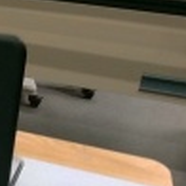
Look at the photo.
- What's the depth of the spot at x=154, y=8 in this frame (feet)?
= 4
- Estimate the camera's range to the spot at x=21, y=126. Report lengths in feet.
= 6
- Checking: how far is the spot at x=27, y=111 from my camera right now (feet)?
= 7
- How far is the spot at x=135, y=16 from where the picture was taken (feet)?
= 5
- Which is closer to where the photo was taken from, the spot at x=29, y=120 or the spot at x=18, y=69?
= spot at x=18, y=69
- what's the real distance the spot at x=27, y=111 to the spot at x=135, y=16
Report lengths in feet.
= 3
- What's the distance to the spot at x=99, y=120 from the camera position (feet)?
= 7
